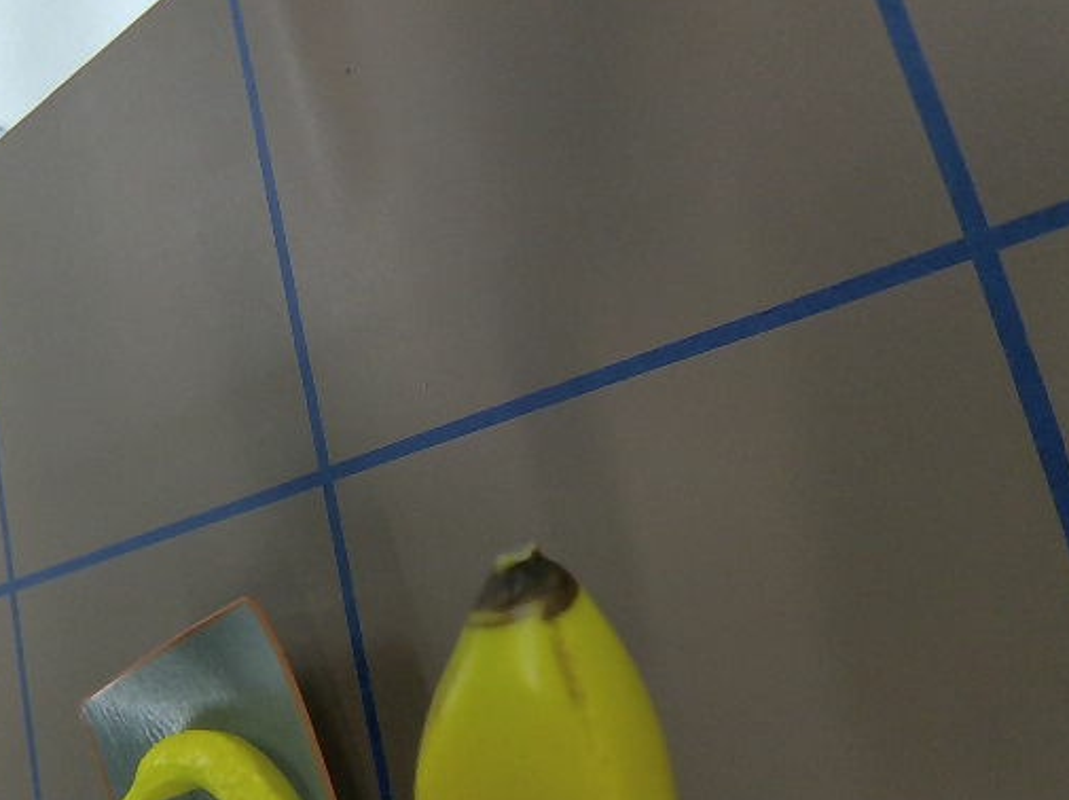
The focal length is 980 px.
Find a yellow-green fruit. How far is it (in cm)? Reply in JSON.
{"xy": [545, 782], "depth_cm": 12.7}
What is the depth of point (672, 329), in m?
0.50
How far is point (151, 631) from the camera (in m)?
0.74
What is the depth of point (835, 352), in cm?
44.7
